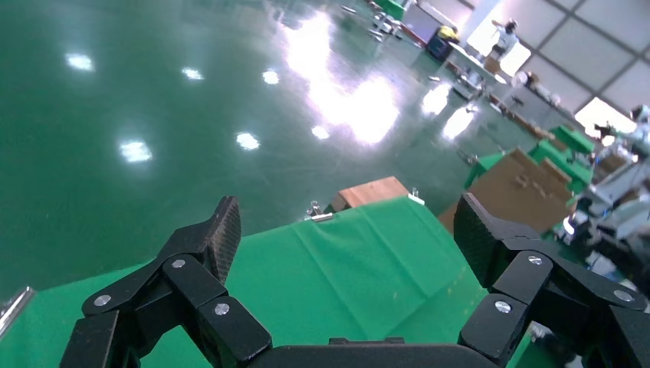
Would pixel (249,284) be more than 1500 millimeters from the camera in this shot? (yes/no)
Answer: No.
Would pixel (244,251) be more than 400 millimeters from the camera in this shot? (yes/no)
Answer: Yes.
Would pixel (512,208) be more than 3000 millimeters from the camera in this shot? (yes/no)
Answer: No.
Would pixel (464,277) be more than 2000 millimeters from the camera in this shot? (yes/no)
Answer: No.
